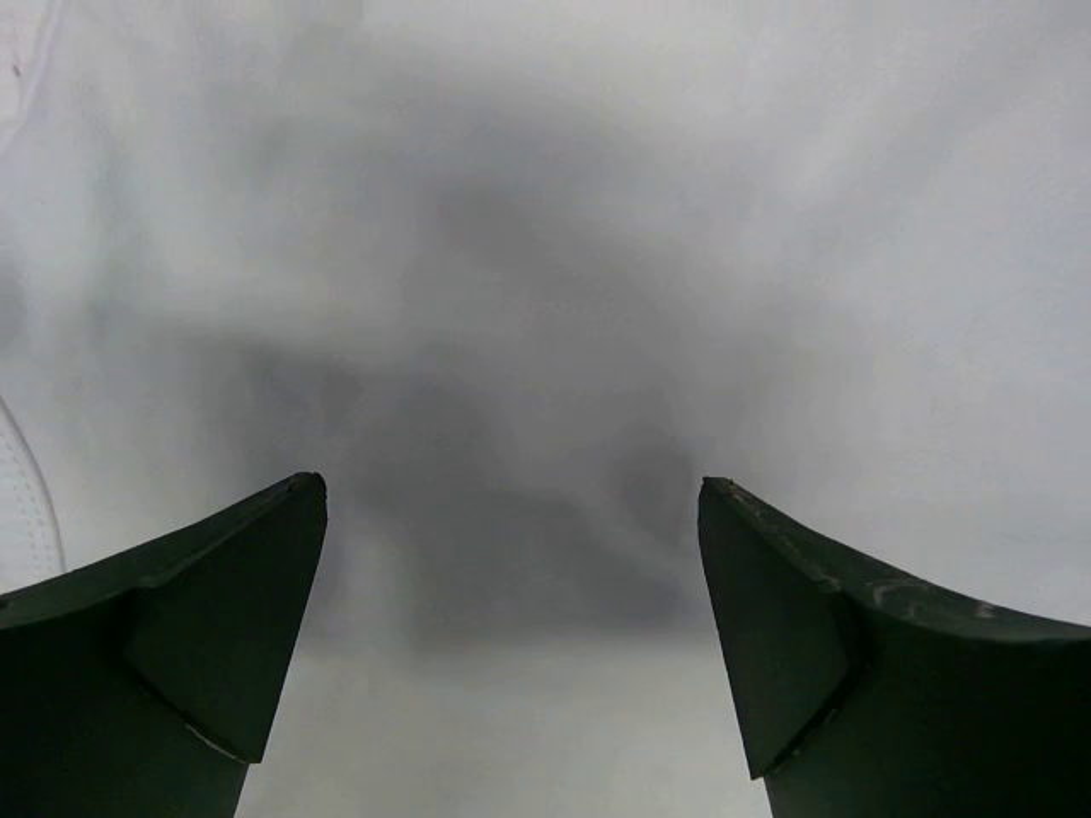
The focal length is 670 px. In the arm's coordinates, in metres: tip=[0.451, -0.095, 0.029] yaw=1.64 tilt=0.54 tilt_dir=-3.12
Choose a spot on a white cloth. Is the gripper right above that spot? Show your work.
White cloth: at (517, 268)
Going straight down, the gripper lands at: (509, 467)
Offset right in the image ≈ 0.002 m
Offset up in the image ≈ 0.048 m
Image right, in the arm's axes = (cos(yaw), sin(yaw)) = (cos(1.64), sin(1.64)) = (-0.069, 0.998)
Image up, in the arm's axes = (-sin(yaw), cos(yaw)) = (-0.998, -0.069)
Move = offset right × image right + offset up × image up = 0.002 × (-0.069, 0.998) + 0.048 × (-0.998, -0.069) = (-0.048, -0.001) m
New position = tip + move = (0.451, -0.095) + (-0.048, -0.001) = (0.403, -0.096) m
Distance to move = √((-0.048)² + (-0.001)²) = 0.048 m
Lined up (within 0.02 m)? 0.048 ≥ 0.02, so no
